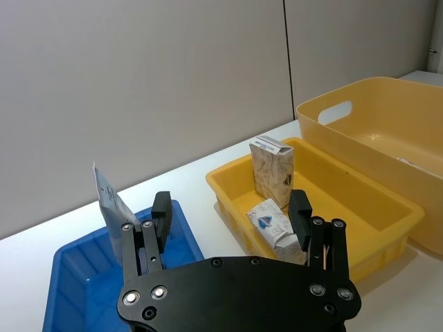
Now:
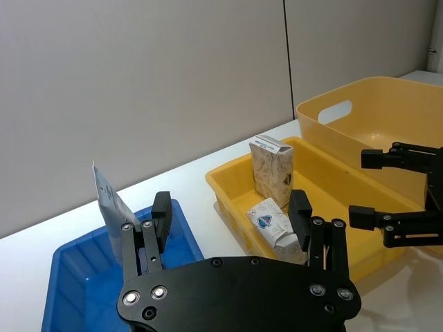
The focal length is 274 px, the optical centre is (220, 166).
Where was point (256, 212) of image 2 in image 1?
[256, 213]
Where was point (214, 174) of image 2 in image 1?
[215, 175]
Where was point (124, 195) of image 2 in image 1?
[125, 195]
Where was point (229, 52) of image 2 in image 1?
[229, 53]
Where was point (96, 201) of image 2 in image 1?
[97, 202]
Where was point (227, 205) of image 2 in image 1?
[227, 206]
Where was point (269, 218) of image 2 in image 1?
[269, 218]
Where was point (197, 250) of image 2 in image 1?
[197, 250]
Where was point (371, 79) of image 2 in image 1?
[371, 79]
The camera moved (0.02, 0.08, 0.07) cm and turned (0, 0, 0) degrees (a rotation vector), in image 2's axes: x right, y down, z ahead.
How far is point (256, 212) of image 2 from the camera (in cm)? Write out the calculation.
In image 1: (256, 213)
Lens distortion: small
With the camera's turn undone = (256, 213) rotated by (0, 0, 0) degrees = (256, 213)
Shift in y = 213 − 212 = 1 px, too small to triangulate
Depth by eye ≈ 26.4 cm
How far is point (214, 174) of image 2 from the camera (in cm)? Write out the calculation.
In image 1: (215, 175)
Lens distortion: small
With the camera's turn undone = (215, 175) rotated by (0, 0, 0) degrees = (215, 175)
Shift in x = 215 − 214 = 1 px, too small to triangulate
Depth by eye ≈ 38.0 cm
